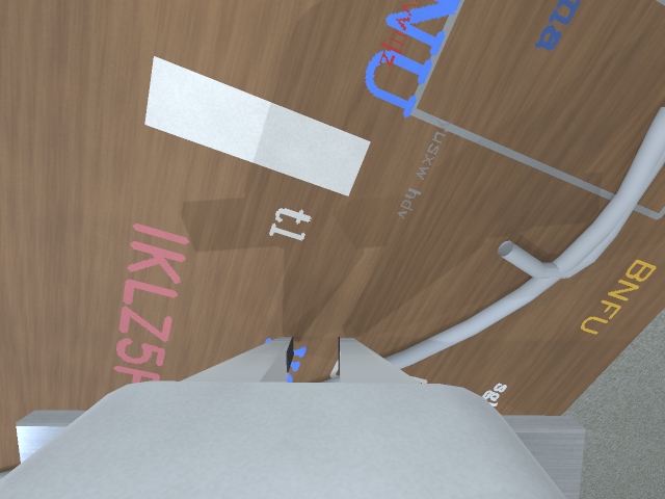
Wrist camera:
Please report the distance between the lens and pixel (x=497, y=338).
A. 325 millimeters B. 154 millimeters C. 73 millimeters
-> B. 154 millimeters
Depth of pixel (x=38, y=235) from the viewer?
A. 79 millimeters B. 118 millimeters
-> B. 118 millimeters
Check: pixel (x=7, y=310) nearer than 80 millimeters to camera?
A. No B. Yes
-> A. No
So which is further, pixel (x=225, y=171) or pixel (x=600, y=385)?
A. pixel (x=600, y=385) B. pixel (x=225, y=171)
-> A. pixel (x=600, y=385)
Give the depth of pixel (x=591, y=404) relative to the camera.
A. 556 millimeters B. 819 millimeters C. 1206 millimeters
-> C. 1206 millimeters
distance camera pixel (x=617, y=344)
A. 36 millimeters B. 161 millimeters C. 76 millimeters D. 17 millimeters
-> B. 161 millimeters
